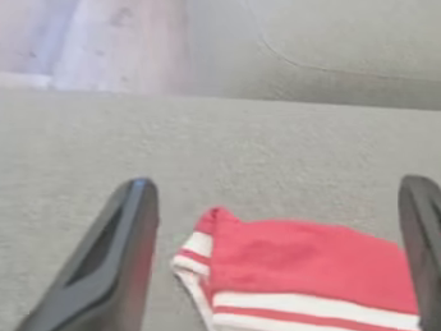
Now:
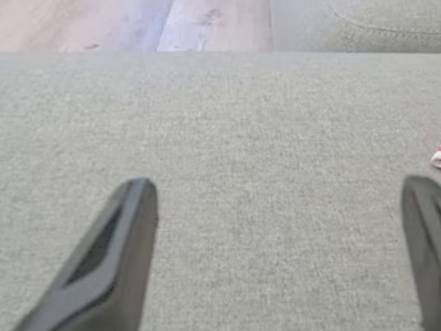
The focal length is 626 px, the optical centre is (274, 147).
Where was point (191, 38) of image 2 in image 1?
[99, 39]
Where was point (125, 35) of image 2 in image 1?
[27, 30]
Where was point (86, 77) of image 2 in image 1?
out of view
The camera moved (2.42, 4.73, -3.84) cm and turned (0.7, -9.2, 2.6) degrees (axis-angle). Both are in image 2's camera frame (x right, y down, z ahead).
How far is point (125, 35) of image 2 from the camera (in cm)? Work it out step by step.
Match in image 1: (27, 30)
Lens distortion: small
With the camera's turn undone = (27, 30) rotated by (-0.7, 9.2, -2.6) degrees = (133, 52)
Parallax in y = 52 - 35 = 17 px
Pixels from centre = 52 - 147 = -95 px
Depth = (focal length · move down - pixels from centre · move ahead) / parallax = (626 · 4.73 - (-95) · (-3.84)) / 17 = (2960.98 - 364.8) / 17 = 2596.18 / 17 = 152.7 cm
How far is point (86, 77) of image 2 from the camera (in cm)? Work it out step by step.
Match in image 1: out of view, so can't triangulate
Depth ≈ 40.4 cm
